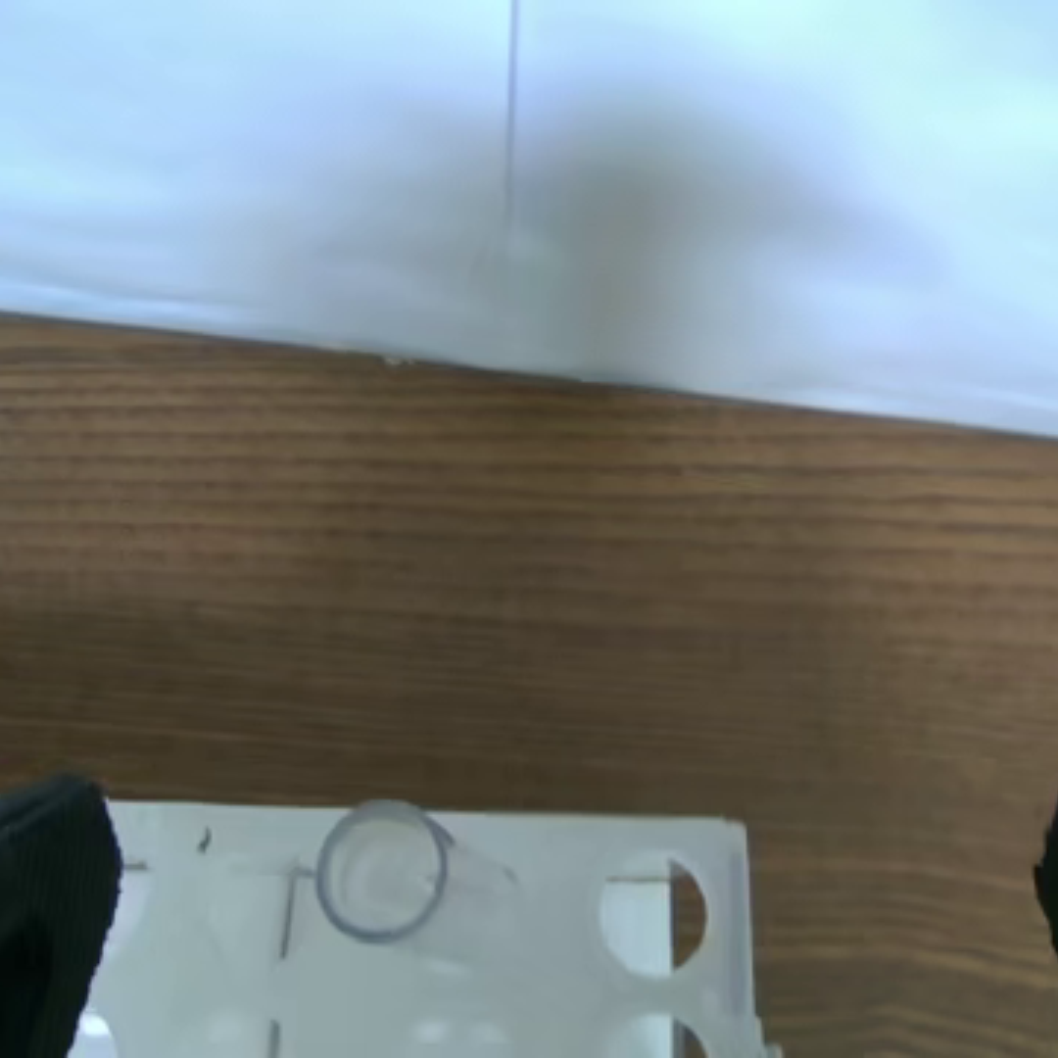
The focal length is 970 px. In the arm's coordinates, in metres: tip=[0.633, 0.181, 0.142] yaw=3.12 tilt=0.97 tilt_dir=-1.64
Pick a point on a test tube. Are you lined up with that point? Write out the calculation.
Test tube: at (445, 915)
Spot straight below the gripper: (544, 903)
Error right in the picture: about -0.016 m
Error up in the picture: about -0.003 m
Picture right, in the arm's axes = (cos(yaw), sin(yaw)) = (cos(3.12), sin(3.12)) = (-1.000, 0.022)
Picture up, in the arm's axes = (-sin(yaw), cos(yaw)) = (-0.022, -1.000)
Move = error right * picture right + error up * picture up = -0.016 * (-1.000, 0.022) + (-0.003) * (-0.022, -1.000) = (0.016, 0.003) m
Target = tip + move = (0.633, 0.181) + (0.016, 0.003) = (0.649, 0.184) m
Length of the move = sqrt(0.016^2 + 0.003^2) = 0.016 m
Lined up (within 0.02 m)? 0.016 < 0.02, so yes
